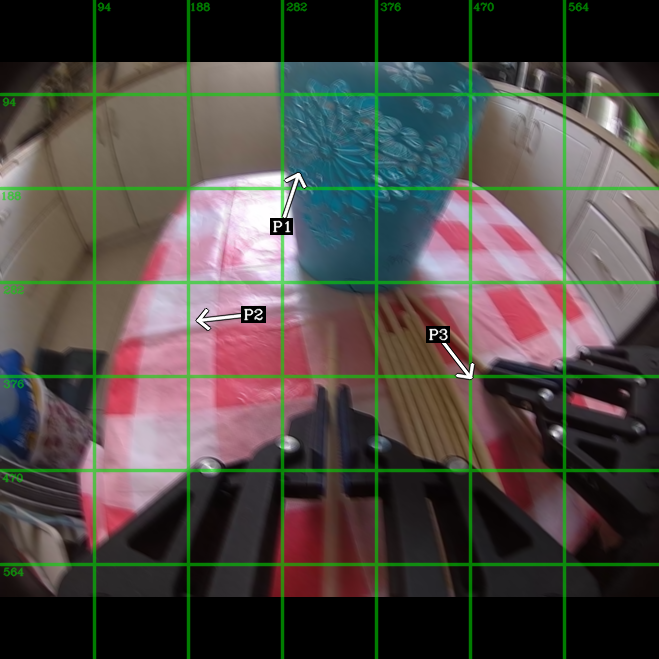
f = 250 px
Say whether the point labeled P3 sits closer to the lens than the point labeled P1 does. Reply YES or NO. NO.
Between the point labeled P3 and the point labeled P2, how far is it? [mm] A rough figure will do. 184
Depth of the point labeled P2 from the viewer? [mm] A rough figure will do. 156
